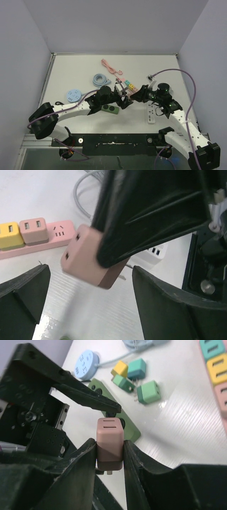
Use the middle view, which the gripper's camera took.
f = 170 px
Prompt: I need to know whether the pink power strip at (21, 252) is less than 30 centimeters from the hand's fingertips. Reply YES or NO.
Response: YES

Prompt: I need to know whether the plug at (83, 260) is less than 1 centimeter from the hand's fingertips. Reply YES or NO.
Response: NO

